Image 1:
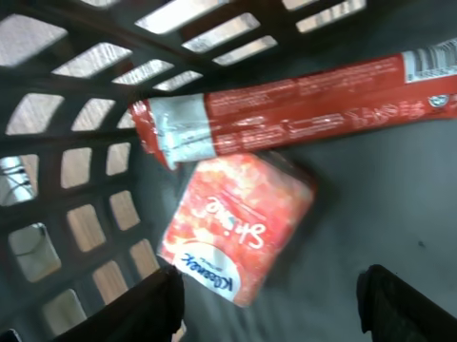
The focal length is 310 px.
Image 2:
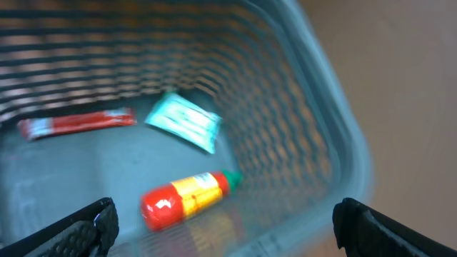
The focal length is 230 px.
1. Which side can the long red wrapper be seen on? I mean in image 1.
Right.
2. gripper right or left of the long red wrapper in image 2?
Right.
